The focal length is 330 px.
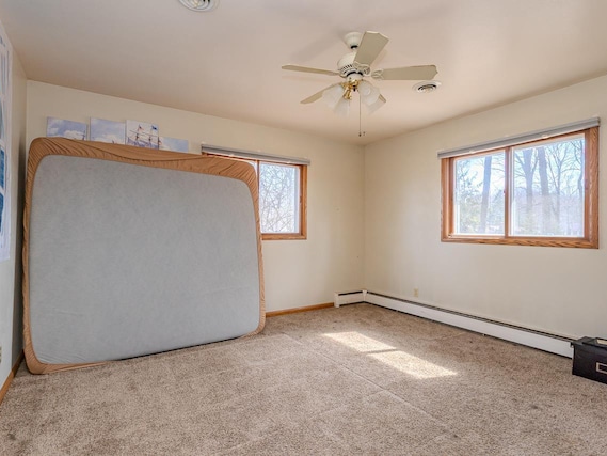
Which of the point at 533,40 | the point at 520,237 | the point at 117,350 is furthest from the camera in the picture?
the point at 520,237

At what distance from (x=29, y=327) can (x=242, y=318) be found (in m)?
1.81

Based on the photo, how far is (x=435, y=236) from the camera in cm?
433

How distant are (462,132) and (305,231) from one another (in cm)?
233

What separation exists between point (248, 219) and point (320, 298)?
1.83 meters

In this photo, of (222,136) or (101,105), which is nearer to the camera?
(101,105)

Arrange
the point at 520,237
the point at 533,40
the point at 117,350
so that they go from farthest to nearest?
the point at 520,237
the point at 117,350
the point at 533,40

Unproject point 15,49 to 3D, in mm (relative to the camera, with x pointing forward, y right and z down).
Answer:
(2504, -2195, -1357)

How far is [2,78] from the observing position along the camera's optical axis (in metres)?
2.17

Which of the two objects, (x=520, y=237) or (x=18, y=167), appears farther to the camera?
(x=520, y=237)

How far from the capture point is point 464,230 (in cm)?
414

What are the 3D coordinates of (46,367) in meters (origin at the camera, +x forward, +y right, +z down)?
(2.57, -2.01, 1.09)

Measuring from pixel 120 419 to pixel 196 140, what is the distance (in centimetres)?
289

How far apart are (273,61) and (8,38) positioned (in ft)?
6.20

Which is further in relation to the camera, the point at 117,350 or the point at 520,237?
the point at 520,237

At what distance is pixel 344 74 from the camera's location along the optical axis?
2.35 m

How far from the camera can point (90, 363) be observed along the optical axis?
8.97ft

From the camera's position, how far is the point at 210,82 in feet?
10.1

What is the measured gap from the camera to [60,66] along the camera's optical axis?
9.11ft

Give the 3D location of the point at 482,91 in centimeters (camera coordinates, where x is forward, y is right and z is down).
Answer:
(325, 173, -132)

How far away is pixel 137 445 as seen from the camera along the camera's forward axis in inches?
69.0

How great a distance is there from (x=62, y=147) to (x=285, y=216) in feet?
8.65

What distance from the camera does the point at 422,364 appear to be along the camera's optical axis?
9.39 feet
